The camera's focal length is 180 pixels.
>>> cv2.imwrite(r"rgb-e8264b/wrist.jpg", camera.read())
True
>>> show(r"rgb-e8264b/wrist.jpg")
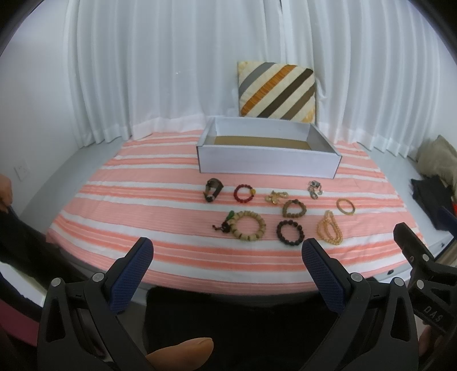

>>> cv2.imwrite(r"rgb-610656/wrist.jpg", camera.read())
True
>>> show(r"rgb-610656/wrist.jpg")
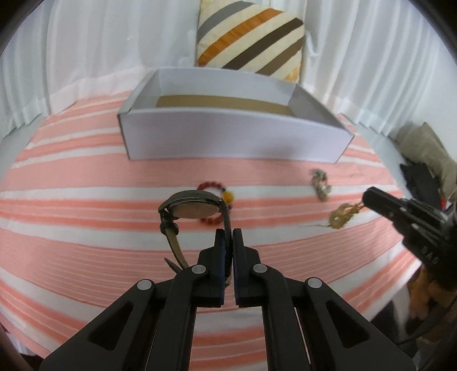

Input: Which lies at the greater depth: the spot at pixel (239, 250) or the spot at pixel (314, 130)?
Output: the spot at pixel (314, 130)
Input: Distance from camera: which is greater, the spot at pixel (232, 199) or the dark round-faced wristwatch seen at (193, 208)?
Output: the spot at pixel (232, 199)
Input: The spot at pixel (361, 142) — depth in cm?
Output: 55.3 centimeters
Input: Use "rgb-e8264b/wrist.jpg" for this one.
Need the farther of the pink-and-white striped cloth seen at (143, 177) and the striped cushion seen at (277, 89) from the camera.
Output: the striped cushion
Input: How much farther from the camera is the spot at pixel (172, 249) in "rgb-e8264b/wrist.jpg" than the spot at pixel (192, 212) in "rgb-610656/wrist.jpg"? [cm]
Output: 24.4 centimeters
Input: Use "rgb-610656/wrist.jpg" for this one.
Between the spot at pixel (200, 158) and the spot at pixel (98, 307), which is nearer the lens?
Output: the spot at pixel (98, 307)
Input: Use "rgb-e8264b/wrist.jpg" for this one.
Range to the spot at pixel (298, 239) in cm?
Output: 37.8 centimeters
